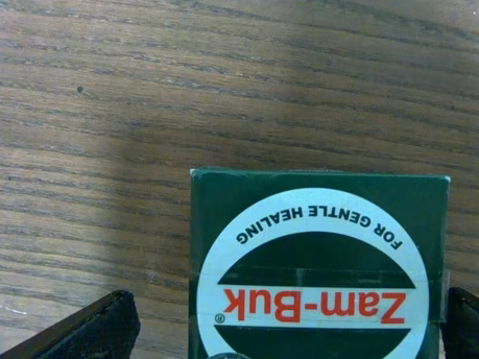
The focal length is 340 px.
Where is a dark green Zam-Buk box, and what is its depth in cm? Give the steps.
Pixel: (316, 246)
Endpoints: (192, 271), (442, 276)
Size in pixels = √((442 − 192)² + (276 − 271)²) = 250 px
Actual size ≈ 5.9 cm
Depth = focal length × actual size ÷ size in pixels = 340 × 5.9 ÷ 250 = 8.0 cm
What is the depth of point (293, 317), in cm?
8.0
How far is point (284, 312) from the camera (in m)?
0.080
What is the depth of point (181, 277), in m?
0.108
